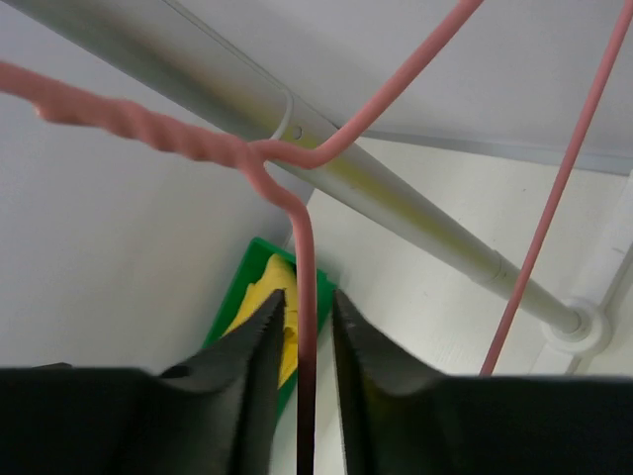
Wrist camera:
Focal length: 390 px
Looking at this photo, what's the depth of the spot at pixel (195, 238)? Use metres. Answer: roughly 0.774 metres
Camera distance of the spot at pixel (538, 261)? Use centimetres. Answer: roughly 45.6 centimetres
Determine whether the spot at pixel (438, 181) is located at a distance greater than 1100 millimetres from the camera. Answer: no
